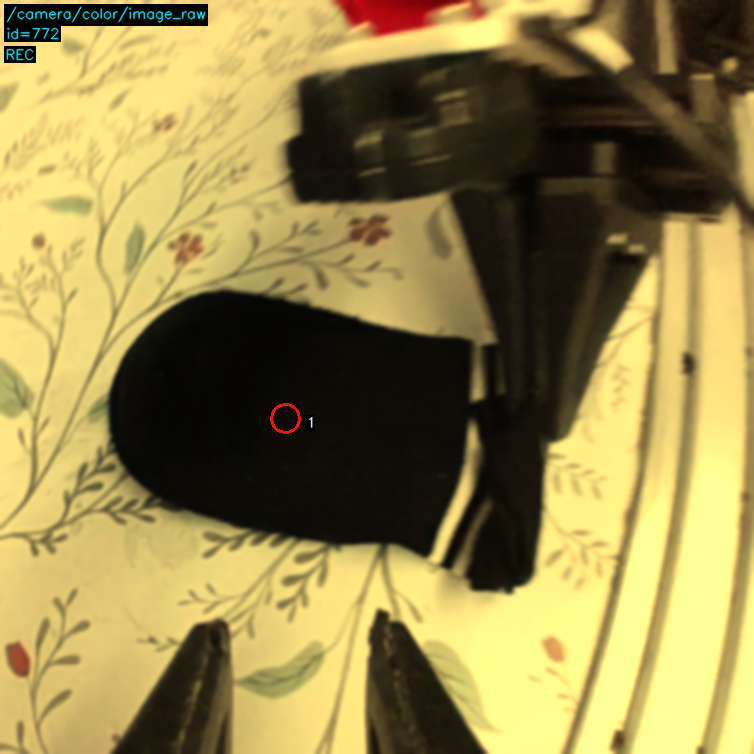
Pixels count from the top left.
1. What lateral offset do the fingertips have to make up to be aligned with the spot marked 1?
left 0.2 inches
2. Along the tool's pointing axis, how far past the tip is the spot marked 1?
4.1 inches
